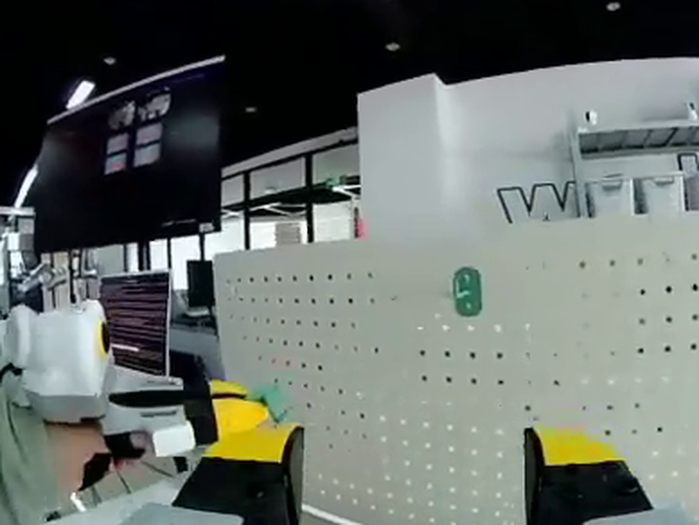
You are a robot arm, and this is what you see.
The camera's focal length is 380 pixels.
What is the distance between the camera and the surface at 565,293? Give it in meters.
Looks like 0.281 meters.
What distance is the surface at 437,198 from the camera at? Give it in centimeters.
Approximately 267.4 centimeters.
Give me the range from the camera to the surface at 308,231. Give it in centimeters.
About 427.7 centimeters.
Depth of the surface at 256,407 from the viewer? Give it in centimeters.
I'd say 25.9 centimeters.
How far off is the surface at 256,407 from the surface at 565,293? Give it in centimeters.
Approximately 26.2 centimeters.
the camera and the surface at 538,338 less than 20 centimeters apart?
No
